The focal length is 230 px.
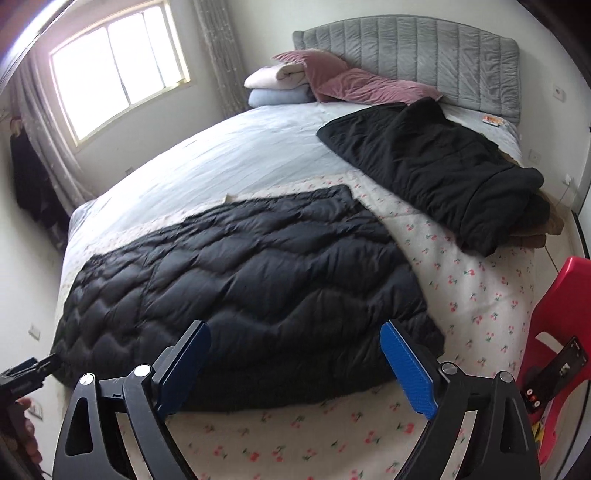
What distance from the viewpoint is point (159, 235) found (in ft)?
1.275

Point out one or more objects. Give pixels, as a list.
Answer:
- red plastic chair [554,324]
- window [118,67]

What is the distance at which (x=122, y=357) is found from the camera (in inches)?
7.16

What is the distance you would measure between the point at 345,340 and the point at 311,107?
1236 millimetres

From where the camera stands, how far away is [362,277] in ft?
0.703

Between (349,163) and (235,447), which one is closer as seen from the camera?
(235,447)

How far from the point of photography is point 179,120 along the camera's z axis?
1.713 m

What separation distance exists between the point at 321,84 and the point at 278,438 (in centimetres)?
153.3

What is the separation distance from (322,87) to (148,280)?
1.371m

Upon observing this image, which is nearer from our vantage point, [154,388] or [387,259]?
[154,388]

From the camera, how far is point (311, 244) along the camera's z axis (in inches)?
9.75

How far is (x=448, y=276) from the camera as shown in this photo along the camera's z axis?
27.2 cm

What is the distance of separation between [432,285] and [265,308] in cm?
22.4

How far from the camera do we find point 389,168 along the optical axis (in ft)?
1.275

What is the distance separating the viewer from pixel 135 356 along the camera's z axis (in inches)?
7.16

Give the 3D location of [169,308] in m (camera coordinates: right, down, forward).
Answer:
(-0.133, 0.051, 0.211)

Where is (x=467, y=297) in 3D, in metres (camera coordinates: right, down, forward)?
(0.234, 0.051, 0.243)

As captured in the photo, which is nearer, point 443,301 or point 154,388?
point 154,388
